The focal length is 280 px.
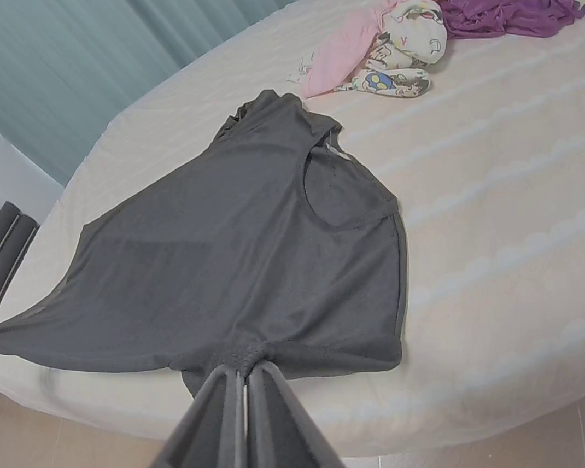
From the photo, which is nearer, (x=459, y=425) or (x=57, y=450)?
(x=459, y=425)

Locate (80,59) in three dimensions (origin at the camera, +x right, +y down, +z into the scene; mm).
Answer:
(-1329, -1141, 1304)

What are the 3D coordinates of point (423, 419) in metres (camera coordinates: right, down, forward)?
(0.107, 0.143, 0.195)

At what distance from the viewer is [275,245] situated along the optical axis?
12.45 inches

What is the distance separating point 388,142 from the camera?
0.337m

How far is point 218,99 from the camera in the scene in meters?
0.679

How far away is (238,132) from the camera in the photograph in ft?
1.602

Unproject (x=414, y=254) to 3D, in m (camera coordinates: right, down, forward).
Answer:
(0.109, 0.019, 0.250)

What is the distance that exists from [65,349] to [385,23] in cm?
69.4

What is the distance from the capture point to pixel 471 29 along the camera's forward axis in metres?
0.365

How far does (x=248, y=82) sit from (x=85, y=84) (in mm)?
1632

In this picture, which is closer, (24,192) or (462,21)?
(462,21)

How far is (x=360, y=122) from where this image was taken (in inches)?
14.97

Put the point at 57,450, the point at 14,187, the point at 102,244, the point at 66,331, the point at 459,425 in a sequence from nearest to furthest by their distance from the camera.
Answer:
the point at 459,425
the point at 66,331
the point at 102,244
the point at 57,450
the point at 14,187

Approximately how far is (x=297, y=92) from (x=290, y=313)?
419mm

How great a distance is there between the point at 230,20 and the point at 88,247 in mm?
1477

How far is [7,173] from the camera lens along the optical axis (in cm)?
159.6

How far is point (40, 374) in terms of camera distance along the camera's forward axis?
0.368 m

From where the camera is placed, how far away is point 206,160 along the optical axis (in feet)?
1.601

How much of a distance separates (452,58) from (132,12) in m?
1.710

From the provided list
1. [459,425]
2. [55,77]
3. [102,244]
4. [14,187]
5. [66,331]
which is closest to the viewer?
[459,425]

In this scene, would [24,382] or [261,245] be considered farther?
[24,382]

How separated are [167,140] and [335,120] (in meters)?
0.488
